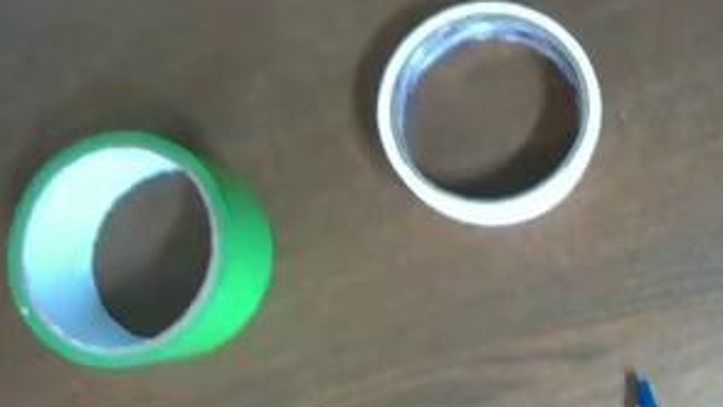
If you faced the camera, which of your ears, right or left, would be farther from the green tape roll?
1) right
2) left
2
If the goal is to get the green tape roll nearer the photo's vertical midline, should I tap its left or right side?
1) left
2) right
1
